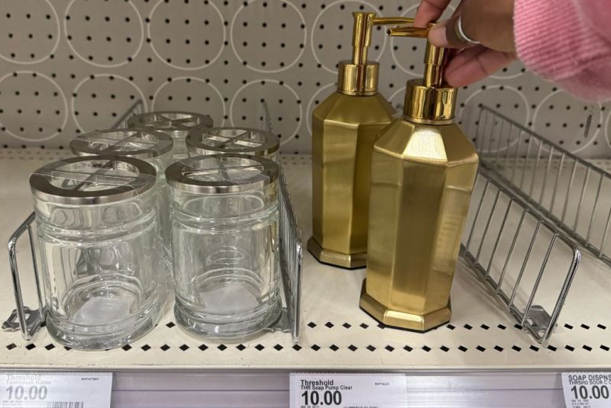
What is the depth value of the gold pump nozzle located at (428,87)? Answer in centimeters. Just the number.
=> 41.9
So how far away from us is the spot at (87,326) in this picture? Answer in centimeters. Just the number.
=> 44.3
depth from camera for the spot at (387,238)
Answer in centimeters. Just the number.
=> 44.5
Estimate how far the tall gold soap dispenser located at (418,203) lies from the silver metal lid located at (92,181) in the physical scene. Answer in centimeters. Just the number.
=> 20.4
